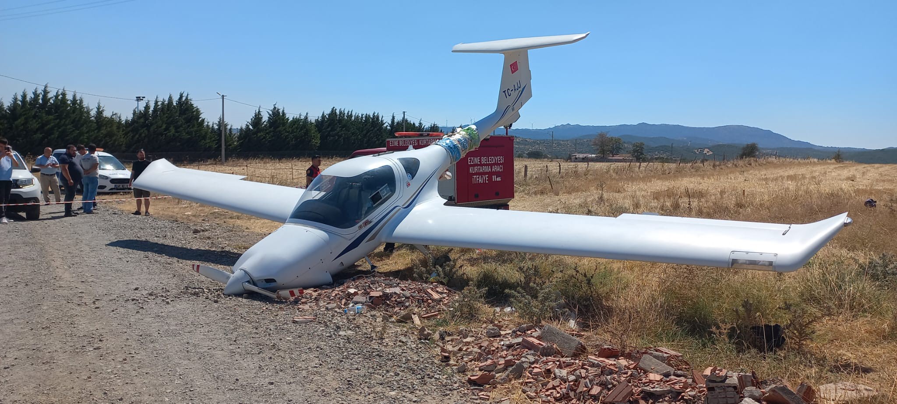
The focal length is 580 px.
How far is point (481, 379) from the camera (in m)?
5.105
